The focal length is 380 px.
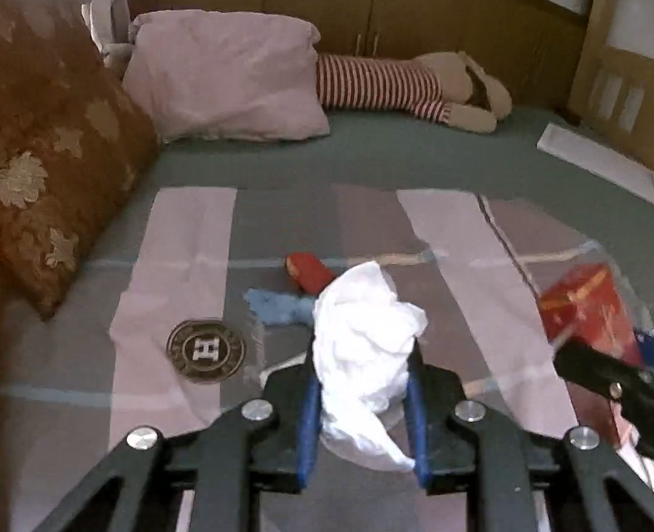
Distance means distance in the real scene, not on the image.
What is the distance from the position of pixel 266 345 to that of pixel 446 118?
874 millimetres

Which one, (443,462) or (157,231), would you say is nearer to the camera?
(443,462)

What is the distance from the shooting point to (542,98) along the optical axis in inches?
55.67

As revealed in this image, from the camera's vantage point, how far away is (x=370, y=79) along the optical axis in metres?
0.958

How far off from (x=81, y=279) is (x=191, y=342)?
18.6 cm

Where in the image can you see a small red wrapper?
(309, 270)

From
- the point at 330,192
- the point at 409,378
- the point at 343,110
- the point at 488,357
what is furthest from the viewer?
the point at 343,110

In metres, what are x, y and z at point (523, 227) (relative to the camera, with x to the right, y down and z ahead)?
(0.339, -0.064, 0.591)

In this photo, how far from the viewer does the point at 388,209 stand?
1.971 feet

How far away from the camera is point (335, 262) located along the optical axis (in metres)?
0.489

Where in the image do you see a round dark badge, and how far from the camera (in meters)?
(205, 351), 0.365 meters

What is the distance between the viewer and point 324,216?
1.866ft

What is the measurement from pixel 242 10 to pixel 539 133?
1103 millimetres

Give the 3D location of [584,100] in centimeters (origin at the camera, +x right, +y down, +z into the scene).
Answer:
(118.9, -76.7, 134.1)

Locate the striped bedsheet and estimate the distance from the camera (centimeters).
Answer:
(192, 243), 48.9 centimeters

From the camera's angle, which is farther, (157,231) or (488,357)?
(157,231)

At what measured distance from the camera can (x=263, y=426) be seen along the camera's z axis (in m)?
0.077

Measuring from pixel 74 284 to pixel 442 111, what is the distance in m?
0.982

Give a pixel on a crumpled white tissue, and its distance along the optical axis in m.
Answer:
(367, 347), 0.098 m

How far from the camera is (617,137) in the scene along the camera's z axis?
1.197m

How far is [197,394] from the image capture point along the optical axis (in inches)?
12.91
